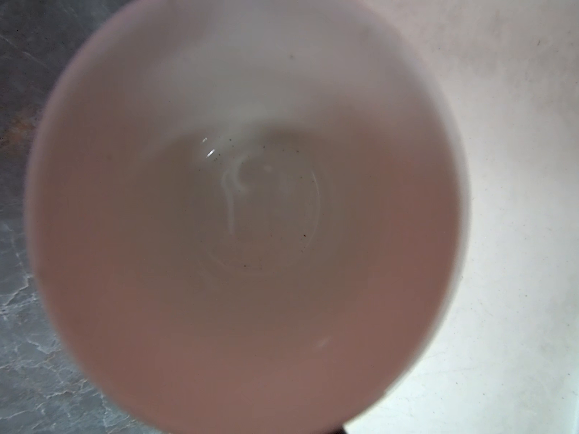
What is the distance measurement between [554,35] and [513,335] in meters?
0.168

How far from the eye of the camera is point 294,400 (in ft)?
0.229

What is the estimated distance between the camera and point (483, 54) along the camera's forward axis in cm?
14.3

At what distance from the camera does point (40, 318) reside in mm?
125

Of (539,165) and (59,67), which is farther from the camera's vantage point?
(539,165)

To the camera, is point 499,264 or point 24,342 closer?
point 24,342

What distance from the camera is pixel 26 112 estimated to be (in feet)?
0.375

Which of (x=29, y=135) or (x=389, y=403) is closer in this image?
(x=29, y=135)

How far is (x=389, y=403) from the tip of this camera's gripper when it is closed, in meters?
0.111

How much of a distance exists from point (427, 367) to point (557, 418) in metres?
0.102

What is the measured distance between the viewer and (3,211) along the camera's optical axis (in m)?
0.117

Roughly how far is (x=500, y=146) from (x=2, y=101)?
27.1cm

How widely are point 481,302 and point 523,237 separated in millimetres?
45

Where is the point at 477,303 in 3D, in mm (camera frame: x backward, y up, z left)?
(-160, -51, -116)

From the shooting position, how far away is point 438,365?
161 millimetres

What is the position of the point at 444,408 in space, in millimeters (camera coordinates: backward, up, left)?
(-165, -115, -99)

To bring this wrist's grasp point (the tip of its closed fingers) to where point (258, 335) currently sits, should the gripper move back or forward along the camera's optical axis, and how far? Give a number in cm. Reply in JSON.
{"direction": "back", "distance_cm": 2.7}

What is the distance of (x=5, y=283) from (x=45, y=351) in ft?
0.134

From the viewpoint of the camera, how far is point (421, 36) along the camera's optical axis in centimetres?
13.7

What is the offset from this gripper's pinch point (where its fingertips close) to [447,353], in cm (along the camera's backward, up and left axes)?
(-6.6, -3.0, -10.5)

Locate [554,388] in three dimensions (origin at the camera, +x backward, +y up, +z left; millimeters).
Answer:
(-175, -107, -175)

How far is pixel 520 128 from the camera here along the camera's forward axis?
0.498 ft

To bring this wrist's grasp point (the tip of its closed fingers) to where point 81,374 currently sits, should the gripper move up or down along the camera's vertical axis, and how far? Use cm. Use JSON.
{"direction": "down", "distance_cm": 3.5}

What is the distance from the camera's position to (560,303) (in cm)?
16.9

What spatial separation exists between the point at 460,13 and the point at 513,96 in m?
0.053
